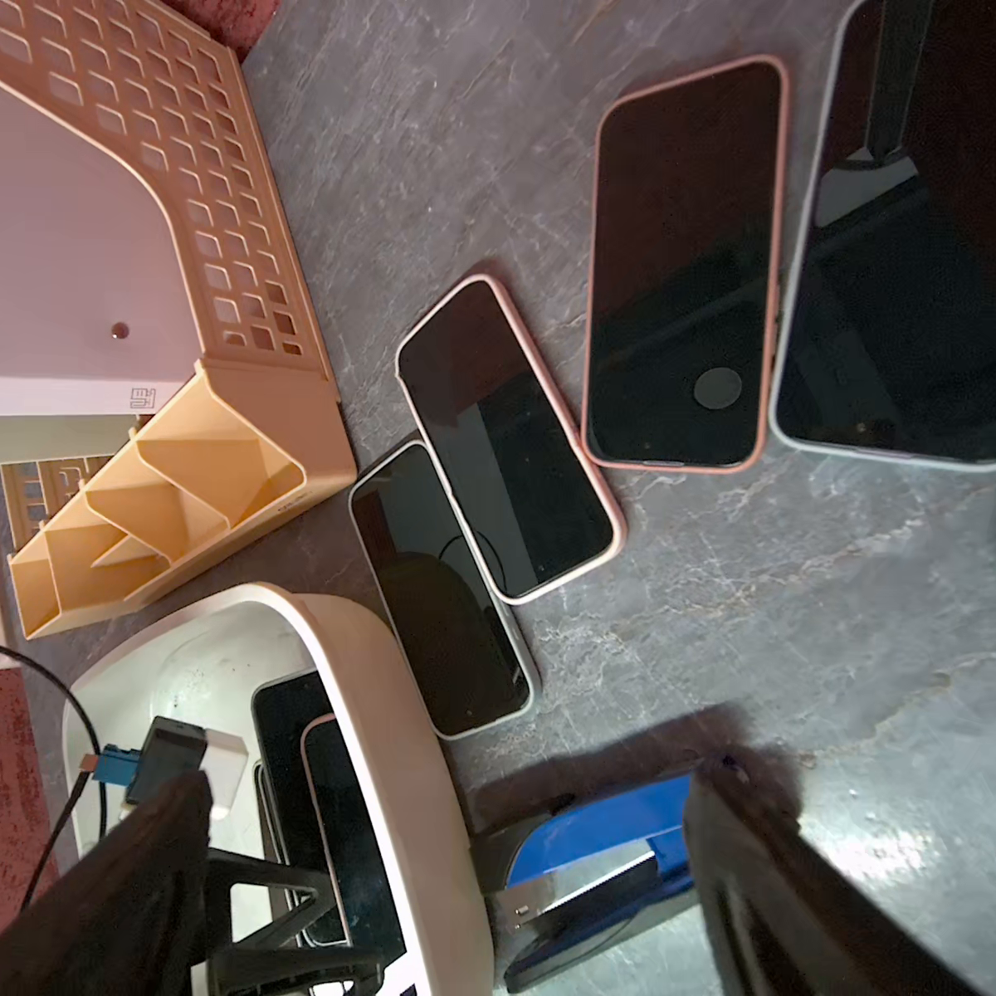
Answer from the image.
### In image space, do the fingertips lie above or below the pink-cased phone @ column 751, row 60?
below

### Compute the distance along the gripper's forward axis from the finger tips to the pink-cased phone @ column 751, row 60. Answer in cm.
19.7

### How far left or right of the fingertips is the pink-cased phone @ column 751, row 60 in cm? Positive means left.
-11.7

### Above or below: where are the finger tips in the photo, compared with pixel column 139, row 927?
above

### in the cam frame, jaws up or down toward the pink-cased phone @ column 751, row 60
up

